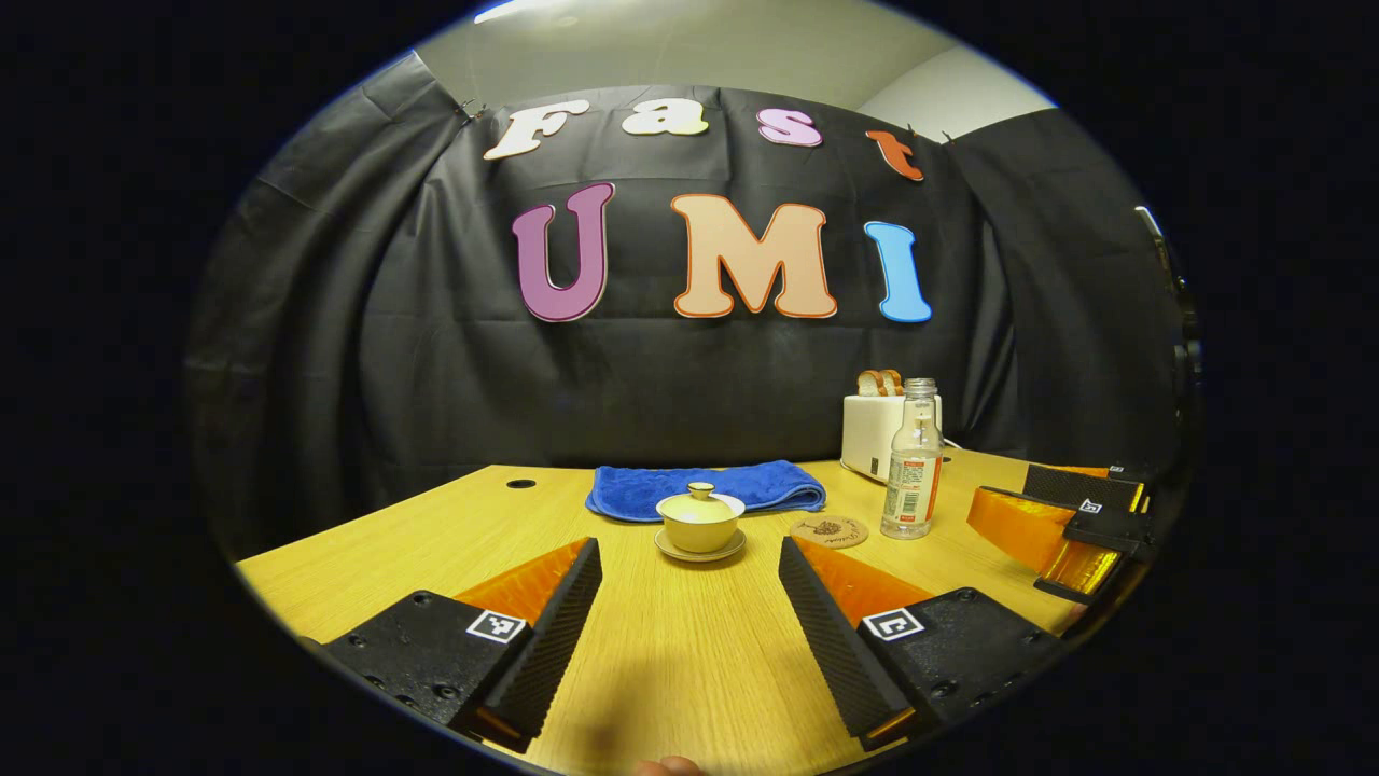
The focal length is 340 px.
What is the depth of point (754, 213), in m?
0.637
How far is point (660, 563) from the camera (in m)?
0.289
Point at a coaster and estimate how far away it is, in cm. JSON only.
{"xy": [835, 531], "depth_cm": 32.6}
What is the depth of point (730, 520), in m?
0.285
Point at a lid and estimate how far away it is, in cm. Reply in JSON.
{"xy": [692, 508], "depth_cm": 29.2}
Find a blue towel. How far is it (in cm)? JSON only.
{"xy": [772, 486], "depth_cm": 46.5}
